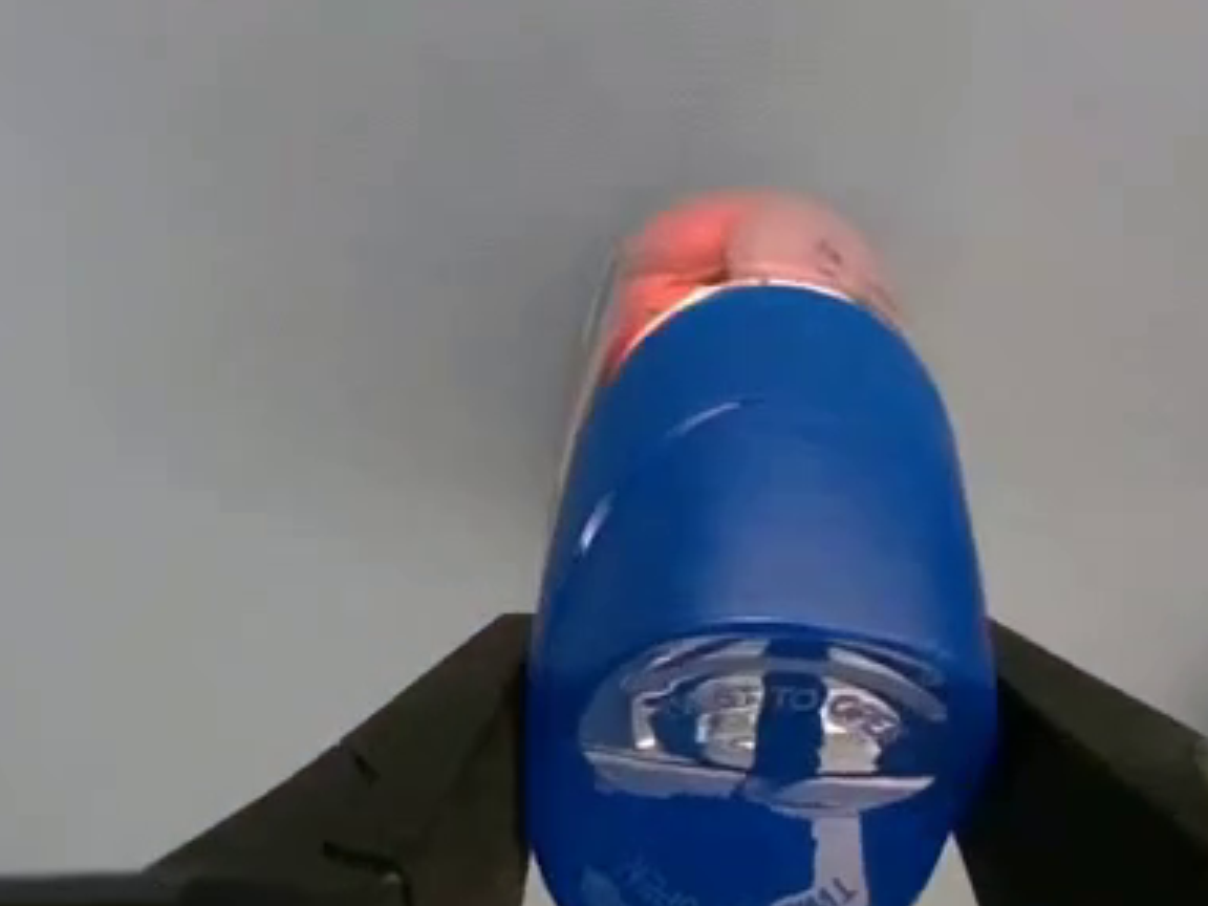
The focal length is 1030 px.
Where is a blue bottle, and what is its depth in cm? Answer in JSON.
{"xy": [747, 615], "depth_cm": 7.5}
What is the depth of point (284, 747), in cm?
19.3
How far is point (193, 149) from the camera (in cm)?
14.5
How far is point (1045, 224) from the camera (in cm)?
14.8
